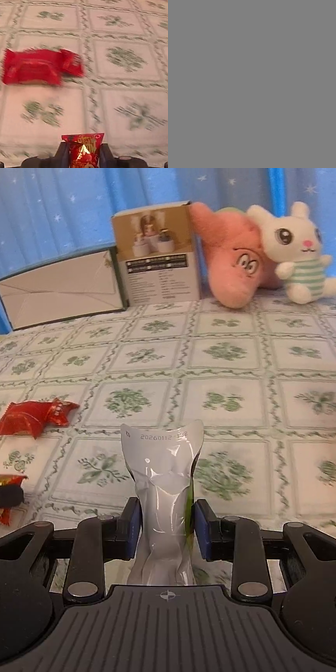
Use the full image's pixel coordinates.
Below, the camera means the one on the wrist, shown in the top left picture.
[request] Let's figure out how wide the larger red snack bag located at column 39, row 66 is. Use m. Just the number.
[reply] 0.035
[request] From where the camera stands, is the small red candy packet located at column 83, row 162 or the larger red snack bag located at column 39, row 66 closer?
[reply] small red candy packet
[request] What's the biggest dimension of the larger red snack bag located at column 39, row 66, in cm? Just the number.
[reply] 6.0
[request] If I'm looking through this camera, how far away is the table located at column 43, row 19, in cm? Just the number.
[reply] 31.7
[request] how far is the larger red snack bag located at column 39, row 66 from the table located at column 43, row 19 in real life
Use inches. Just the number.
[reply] 5.2
